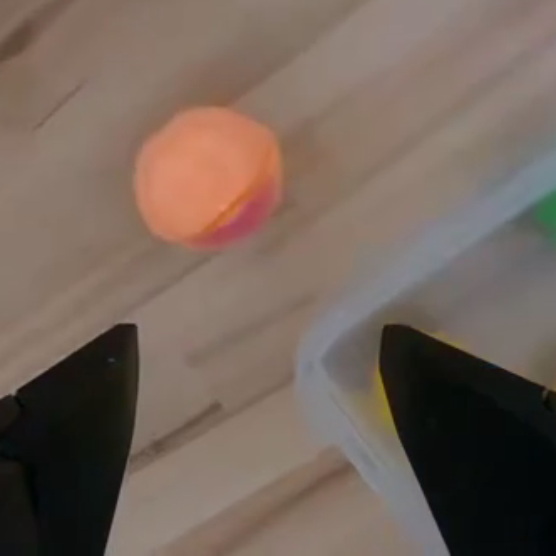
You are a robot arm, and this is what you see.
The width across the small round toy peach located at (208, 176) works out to five centimetres.
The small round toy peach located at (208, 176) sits eighteen centimetres from the camera.
